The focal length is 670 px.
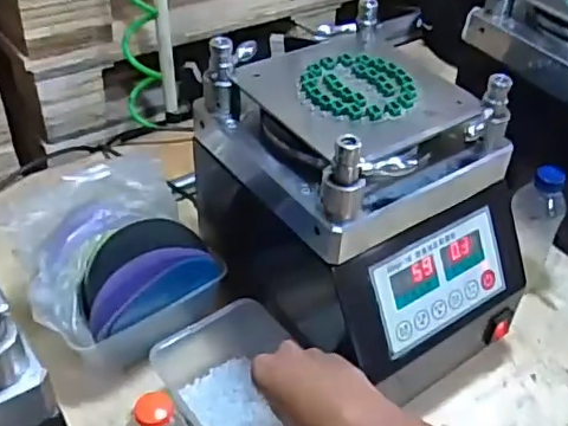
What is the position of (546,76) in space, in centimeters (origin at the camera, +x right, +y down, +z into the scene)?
(38.6, -20.1, 95.6)

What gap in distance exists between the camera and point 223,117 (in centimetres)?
62.7

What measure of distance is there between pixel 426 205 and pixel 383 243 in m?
0.051

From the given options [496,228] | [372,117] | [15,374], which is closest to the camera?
[15,374]

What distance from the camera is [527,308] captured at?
2.542ft

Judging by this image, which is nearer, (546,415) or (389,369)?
(389,369)

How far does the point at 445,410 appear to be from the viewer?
667 mm

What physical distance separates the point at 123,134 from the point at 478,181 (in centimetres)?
65.2

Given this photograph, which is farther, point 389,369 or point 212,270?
point 212,270

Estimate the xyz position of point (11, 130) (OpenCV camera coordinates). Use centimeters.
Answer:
(-40.3, -12.2, 102.7)

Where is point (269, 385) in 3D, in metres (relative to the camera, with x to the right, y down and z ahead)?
(-0.011, 0.133, 0.519)

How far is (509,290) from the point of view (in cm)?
66.7

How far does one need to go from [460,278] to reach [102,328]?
13.22 inches

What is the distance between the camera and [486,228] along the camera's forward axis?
63.3cm

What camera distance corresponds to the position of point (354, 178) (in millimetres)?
509

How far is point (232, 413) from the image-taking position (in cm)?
64.1

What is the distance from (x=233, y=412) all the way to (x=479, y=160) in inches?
13.03

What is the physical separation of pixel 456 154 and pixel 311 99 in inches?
5.64

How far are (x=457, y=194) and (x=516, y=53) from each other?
0.501m

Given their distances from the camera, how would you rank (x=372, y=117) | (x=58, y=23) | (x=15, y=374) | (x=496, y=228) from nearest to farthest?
(x=15, y=374), (x=372, y=117), (x=496, y=228), (x=58, y=23)

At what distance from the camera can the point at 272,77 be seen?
2.010 ft

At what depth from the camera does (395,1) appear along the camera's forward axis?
1.388 m
